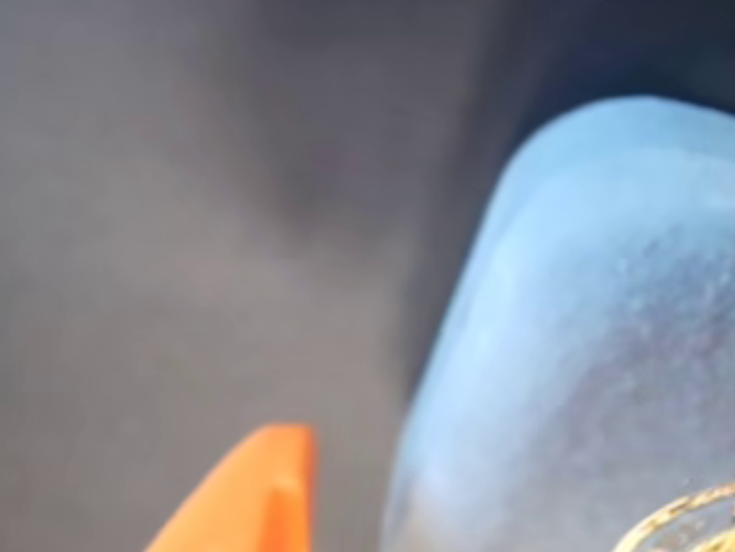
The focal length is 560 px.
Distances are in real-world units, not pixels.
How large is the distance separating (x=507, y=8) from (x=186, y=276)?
3.17 inches

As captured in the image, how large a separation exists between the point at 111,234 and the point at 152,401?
47 millimetres

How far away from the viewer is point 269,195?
0.353 ft

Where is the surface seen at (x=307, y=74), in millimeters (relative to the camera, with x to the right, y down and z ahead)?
(-11, -35, 95)

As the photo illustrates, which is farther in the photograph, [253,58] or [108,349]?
[108,349]

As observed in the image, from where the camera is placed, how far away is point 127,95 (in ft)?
0.325

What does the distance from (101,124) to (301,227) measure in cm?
4.4

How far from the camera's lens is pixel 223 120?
100mm

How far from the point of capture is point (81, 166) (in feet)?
0.353

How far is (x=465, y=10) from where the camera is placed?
0.090 meters

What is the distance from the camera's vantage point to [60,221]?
0.115 m

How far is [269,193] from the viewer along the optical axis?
107 mm

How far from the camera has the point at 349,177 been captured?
0.105 metres

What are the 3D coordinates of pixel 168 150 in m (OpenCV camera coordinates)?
(-0.039, -0.024, 0.104)

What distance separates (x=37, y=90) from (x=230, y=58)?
40mm

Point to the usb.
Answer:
(676, 431)
